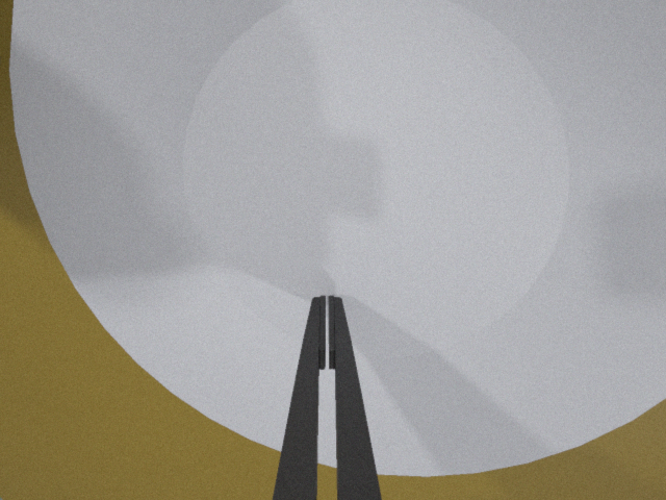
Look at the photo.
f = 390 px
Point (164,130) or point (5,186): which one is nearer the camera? point (164,130)
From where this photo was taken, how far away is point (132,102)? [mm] 104
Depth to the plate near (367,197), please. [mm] 108
